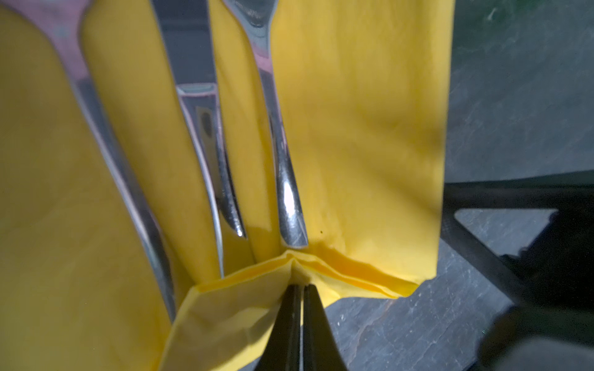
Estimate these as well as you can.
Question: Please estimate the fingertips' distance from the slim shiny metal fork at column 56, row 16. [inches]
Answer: Approximately 4.5in.

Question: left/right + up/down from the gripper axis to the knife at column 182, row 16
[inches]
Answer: 1.3in to the left, 3.9in up.

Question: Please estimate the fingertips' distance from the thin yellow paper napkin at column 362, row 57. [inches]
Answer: Approximately 4.0in.

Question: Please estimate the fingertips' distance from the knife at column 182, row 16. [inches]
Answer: Approximately 4.2in.

